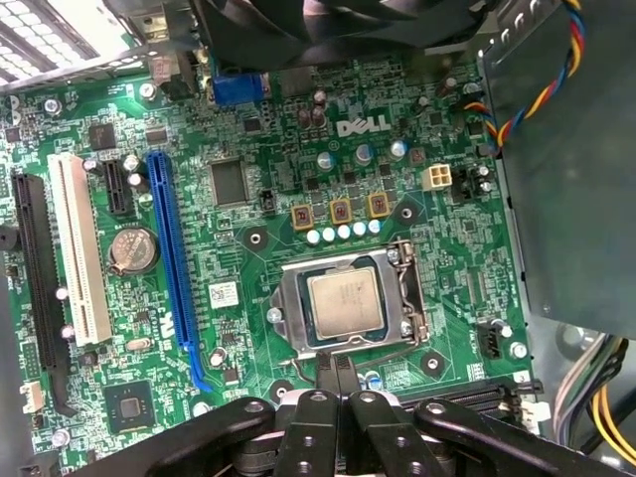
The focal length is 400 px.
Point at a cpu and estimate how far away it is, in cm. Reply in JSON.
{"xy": [343, 303], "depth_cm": 18.9}
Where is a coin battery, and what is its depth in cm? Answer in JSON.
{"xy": [132, 249], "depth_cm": 18.5}
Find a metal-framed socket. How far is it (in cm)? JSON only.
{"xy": [286, 316], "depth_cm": 19.2}
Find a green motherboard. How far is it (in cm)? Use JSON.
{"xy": [249, 130], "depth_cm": 19.5}
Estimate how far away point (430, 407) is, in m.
0.107
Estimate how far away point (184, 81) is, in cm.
17.8
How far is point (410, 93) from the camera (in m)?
0.200
